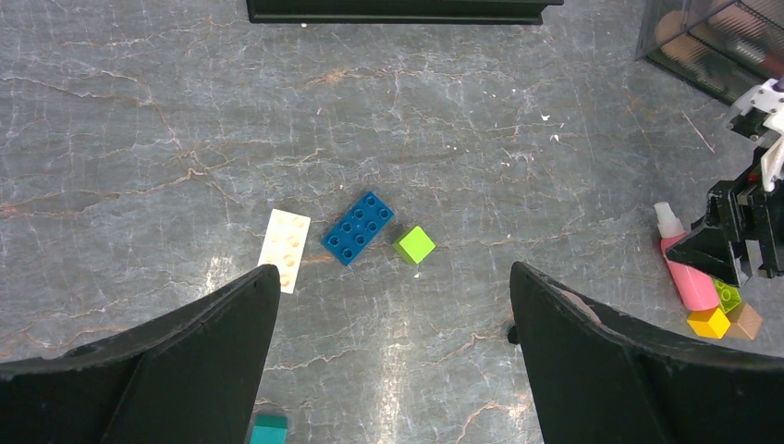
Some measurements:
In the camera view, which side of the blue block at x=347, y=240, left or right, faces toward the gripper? Right
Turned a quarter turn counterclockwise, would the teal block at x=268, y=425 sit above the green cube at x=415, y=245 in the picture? No
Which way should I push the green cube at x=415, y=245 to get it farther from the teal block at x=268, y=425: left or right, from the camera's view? Right
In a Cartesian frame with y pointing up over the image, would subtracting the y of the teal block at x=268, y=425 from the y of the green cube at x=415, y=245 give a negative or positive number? Positive
